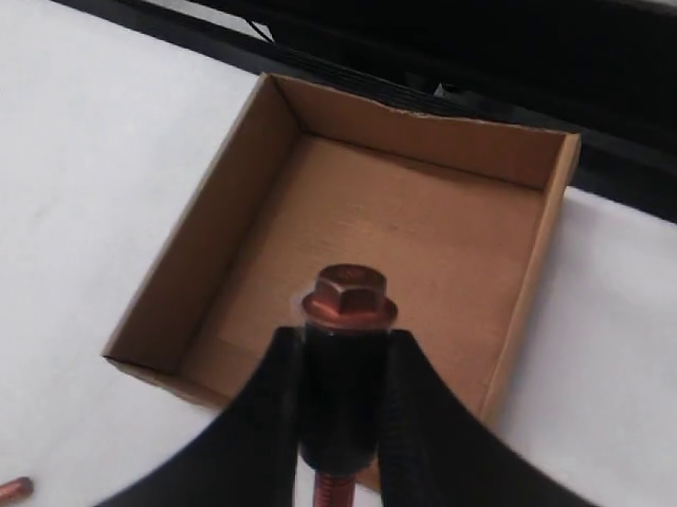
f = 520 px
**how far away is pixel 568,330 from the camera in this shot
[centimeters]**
about 20.2 centimeters

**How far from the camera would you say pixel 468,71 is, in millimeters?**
about 266 millimeters

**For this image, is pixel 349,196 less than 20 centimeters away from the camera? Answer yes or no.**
no

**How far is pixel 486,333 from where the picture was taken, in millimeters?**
about 207 millimeters

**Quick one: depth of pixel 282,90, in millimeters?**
about 236 millimeters

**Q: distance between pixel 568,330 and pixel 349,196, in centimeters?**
about 11.1 centimeters

